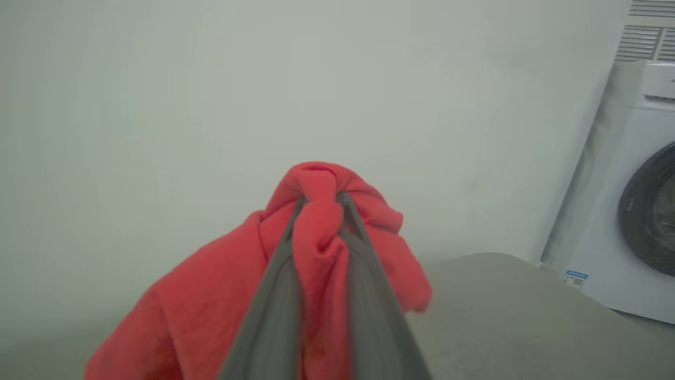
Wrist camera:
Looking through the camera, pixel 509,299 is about 47 cm away.
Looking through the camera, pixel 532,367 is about 33 cm away.
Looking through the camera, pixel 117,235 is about 46 cm away.
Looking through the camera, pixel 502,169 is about 74 cm away.
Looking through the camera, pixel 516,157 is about 74 cm away.
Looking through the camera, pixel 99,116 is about 40 cm away.
